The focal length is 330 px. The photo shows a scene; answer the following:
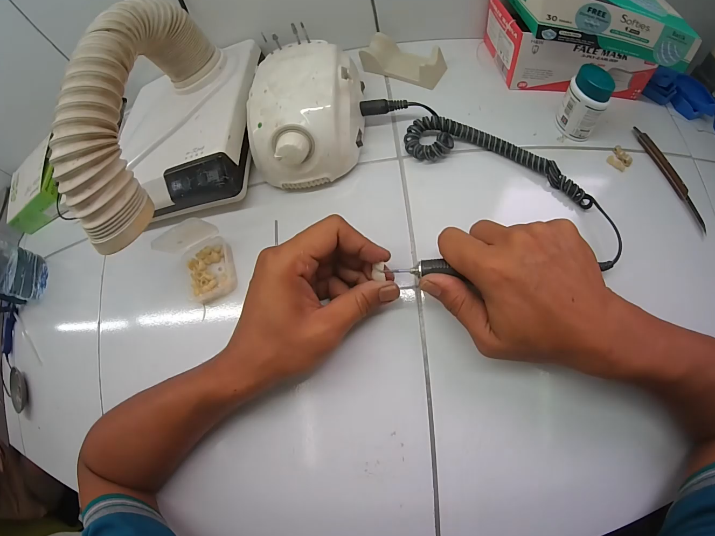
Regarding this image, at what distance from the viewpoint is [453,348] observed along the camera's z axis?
0.254m

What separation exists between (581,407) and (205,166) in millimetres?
394

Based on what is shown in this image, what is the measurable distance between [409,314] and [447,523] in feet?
0.624

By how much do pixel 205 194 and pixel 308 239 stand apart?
140mm

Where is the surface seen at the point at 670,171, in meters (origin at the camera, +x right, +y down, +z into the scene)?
(0.356, -0.120, 0.238)

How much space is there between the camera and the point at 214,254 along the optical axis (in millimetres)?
308

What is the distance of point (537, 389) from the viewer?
0.227 m

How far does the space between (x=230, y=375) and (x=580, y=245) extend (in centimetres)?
26.7

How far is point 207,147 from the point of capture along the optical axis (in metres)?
0.273

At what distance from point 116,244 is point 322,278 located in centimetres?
16.7

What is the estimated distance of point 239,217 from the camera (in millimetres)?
320

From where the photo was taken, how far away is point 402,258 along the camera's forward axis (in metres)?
0.280

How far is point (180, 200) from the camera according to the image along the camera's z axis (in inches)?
11.50

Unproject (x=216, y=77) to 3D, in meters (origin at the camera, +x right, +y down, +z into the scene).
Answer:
(-0.154, -0.206, 0.290)

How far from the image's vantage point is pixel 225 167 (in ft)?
0.900

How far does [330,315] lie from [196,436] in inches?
6.94

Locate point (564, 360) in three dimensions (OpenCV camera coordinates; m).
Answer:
(0.136, 0.060, 0.181)

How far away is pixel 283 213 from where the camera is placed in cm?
31.3
